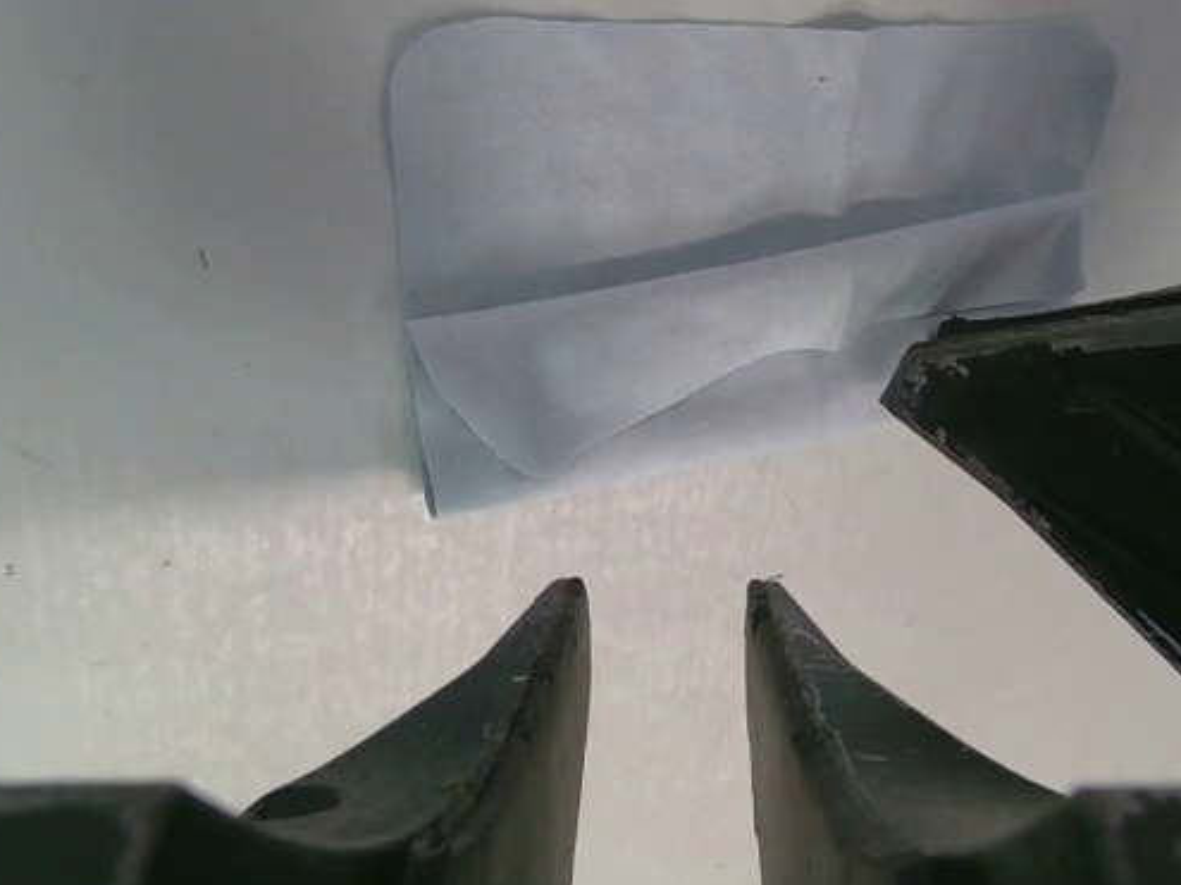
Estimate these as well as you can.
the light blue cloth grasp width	7 cm.
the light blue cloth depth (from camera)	17 cm.
